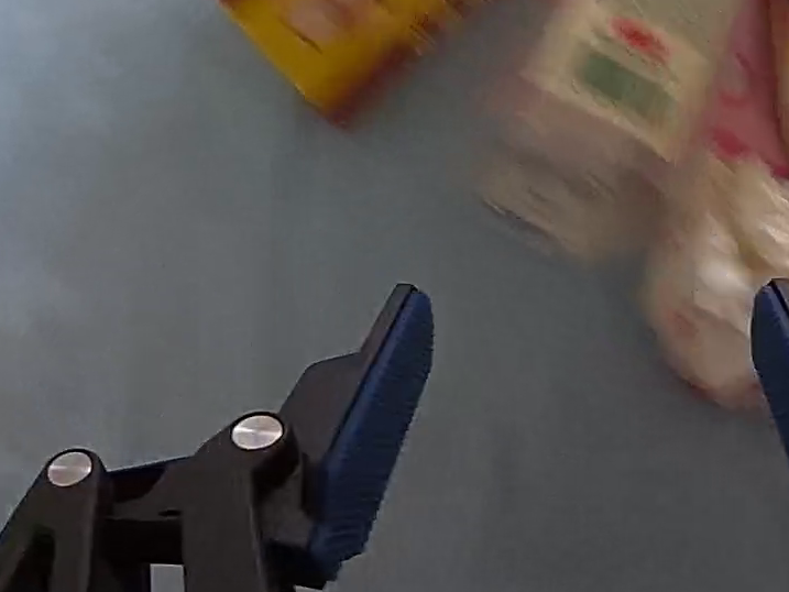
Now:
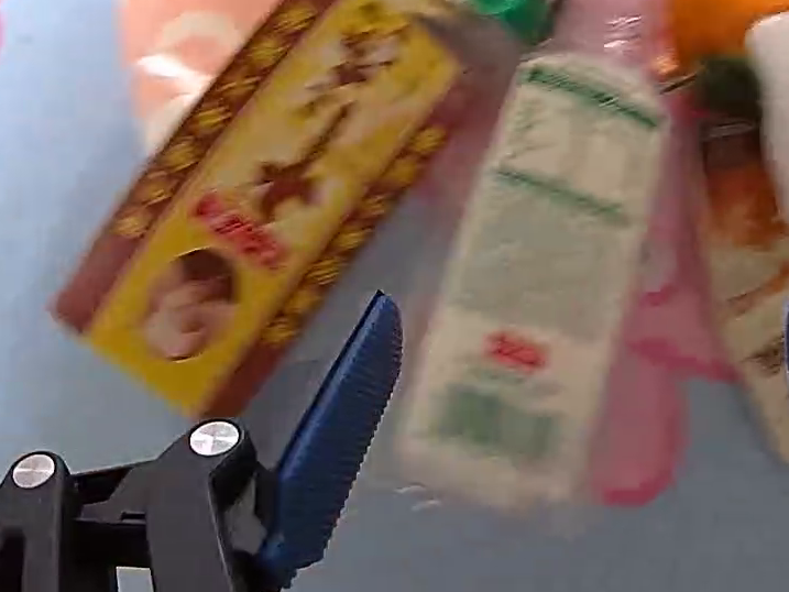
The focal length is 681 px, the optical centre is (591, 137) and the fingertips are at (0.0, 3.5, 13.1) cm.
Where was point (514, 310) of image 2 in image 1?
[643, 11]
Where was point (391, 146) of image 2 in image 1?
out of view
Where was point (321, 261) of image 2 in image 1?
out of view
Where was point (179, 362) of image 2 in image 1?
[324, 54]
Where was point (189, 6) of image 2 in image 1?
out of view
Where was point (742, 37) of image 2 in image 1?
out of view
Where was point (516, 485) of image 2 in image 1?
[631, 134]
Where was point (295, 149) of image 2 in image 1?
out of view
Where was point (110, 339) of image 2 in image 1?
[260, 20]
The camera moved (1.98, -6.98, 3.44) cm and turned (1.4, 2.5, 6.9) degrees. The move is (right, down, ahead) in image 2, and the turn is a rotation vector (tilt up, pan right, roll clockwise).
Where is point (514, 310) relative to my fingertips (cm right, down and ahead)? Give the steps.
Same point in image 1: (643, 11)
Lens distortion: small
Without the rotation = (643, 11) rotated by (-1.4, -2.5, -6.9) degrees = (599, 25)
Parallax in y = 25 - 310 = -285 px
Pixels from centre = 25 - 137 = -112 px
Depth = (focal length * move down - pixels from centre * move ahead) / parallax = (681 * (-6.98) - (-112) * 3.44) / (-285) = (-4753.38 - (-385.28)) / (-285) = -4368.1 / (-285) = 15.3 cm
Right of the camera = (x - centre x) * depth / focal length = (514 - 591) * 15.3 / 681 = -1.7 cm
Down from the camera = (y - centre y) * depth / focal length = (310 - 137) * 15.3 / 681 = 3.9 cm
From the fingertips = (right, down, depth) - fingertips = (-1.7, 3.9, 15.3) - (0.0, 3.5, 13.1) = (-1.7, 0.4, 2.2) cm
Would the fingertips close on that exact spot? no
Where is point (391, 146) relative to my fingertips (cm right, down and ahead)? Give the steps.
Same point in image 1: out of view, so can't triangulate
Depth by eye ~ 17.8 cm
Right of the camera ~ -5.4 cm
Down from the camera ~ 0.2 cm
From the fingertips = (right, down, depth) - fingertips = (-5.4, 0.2, 17.8) - (0.0, 3.5, 13.1) = (-5.4, -3.3, 4.7) cm
Would the fingertips close on that exact spot? no
